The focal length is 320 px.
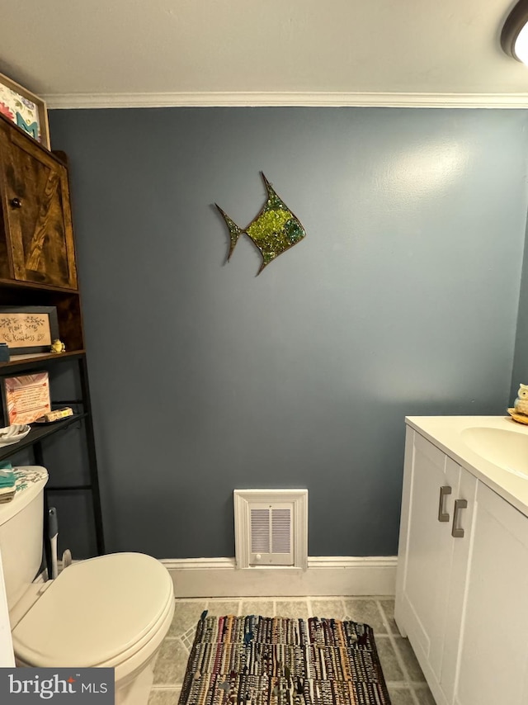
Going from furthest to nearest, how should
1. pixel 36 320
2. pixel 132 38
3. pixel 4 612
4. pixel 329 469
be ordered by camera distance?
pixel 329 469
pixel 36 320
pixel 132 38
pixel 4 612

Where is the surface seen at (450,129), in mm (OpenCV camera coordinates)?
(772, -922, 1306)

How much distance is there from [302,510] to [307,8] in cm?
182

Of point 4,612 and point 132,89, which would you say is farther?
point 132,89

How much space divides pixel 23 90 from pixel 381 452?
6.64 ft

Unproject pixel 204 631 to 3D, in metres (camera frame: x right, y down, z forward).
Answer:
(-0.25, 1.19, 1.34)

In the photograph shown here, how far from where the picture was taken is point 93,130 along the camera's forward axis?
130 cm

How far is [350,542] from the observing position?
1525 mm

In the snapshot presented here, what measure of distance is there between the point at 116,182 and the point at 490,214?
5.21 ft

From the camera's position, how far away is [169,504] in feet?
4.90

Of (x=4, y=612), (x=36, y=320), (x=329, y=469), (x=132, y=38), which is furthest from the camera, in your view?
(x=329, y=469)

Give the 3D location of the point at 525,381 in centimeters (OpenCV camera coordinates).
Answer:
(112, 13, 136)

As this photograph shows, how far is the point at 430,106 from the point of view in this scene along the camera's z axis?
4.22 feet

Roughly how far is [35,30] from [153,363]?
45.0 inches

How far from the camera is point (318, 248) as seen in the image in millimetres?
1357

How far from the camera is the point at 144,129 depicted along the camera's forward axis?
1295 mm

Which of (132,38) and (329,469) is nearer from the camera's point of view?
(132,38)

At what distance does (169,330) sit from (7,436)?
67 cm

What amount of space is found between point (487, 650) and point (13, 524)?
1387mm

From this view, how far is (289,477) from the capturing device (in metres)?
1.48

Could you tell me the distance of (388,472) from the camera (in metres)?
1.49

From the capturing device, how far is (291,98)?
1262mm

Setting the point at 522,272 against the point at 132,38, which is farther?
the point at 522,272
